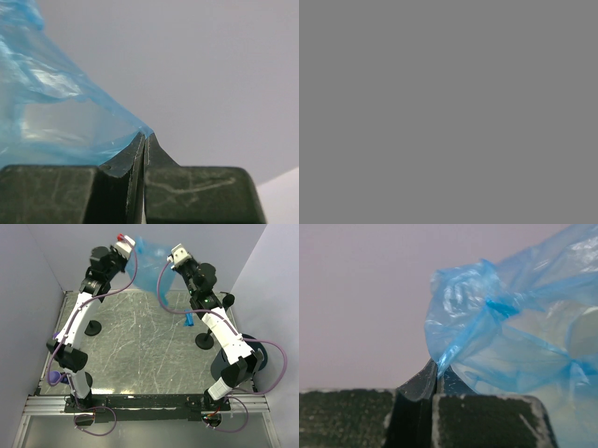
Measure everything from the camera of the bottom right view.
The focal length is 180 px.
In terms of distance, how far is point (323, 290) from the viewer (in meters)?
0.310

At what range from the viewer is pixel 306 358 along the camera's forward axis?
1.179 ft

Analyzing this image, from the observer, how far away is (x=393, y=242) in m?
0.302

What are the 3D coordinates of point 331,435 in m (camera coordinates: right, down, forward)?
(-0.019, 0.016, 0.030)

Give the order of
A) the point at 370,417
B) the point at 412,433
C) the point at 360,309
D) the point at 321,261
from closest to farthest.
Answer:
the point at 370,417
the point at 412,433
the point at 321,261
the point at 360,309

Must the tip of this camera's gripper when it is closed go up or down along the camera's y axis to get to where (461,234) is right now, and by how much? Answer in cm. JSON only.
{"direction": "up", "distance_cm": 19.5}

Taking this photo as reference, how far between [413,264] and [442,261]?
5.1 cm

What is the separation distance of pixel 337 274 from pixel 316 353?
164mm

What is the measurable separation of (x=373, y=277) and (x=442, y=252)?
127 millimetres

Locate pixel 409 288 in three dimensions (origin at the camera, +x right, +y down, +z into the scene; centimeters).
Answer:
(-6.9, -8.7, 32.8)

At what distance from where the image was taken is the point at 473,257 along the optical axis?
0.320 m

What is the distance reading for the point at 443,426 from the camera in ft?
0.102

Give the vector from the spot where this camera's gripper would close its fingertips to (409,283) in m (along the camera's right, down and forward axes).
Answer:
(-0.062, -0.113, 0.176)

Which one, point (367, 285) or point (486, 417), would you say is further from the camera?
point (367, 285)

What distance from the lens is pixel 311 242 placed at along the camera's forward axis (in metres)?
0.275

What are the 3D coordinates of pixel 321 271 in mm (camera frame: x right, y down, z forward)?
(-205, -107, 293)

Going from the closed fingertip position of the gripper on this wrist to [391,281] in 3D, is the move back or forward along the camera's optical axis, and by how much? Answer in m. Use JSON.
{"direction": "forward", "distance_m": 0.172}

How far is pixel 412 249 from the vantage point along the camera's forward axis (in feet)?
1.014

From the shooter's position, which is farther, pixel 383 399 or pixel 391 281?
pixel 391 281

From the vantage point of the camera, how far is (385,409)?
0.034 meters

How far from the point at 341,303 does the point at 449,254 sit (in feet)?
0.693

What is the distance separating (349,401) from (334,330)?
14.50 inches

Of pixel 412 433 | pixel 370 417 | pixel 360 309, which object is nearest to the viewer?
pixel 370 417

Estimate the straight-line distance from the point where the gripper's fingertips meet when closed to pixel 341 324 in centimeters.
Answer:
27.5

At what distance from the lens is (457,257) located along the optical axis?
0.320 m

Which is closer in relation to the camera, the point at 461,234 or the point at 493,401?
the point at 493,401
